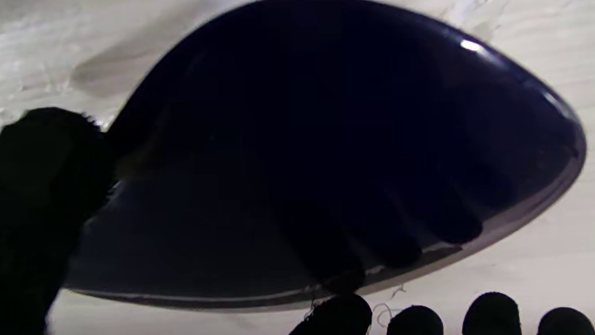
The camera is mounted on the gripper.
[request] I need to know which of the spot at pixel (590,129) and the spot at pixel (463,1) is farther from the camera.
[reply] The spot at pixel (590,129)
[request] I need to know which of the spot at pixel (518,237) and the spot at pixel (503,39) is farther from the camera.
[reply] The spot at pixel (518,237)
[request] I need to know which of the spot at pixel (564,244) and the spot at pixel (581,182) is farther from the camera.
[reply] The spot at pixel (564,244)
